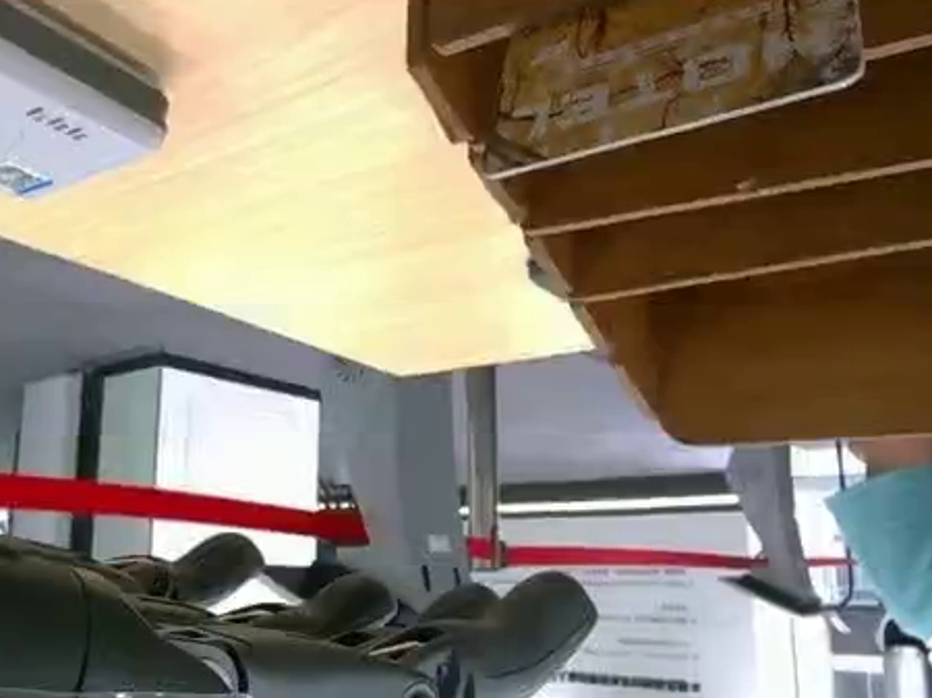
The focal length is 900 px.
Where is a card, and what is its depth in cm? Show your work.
Pixel: (684, 56)
Edge pixels: (500, 99), (857, 4)
Size in pixels = √((857 − 500)² + (99 − 4)²) = 369 px
Physical size ≈ 5.3 cm
Distance from the camera = focal length × physical size ÷ size in pixels = 900 × 5.3 ÷ 369 = 12.9 cm
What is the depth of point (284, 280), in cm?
51.9
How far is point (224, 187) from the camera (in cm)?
40.3
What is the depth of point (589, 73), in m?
0.143
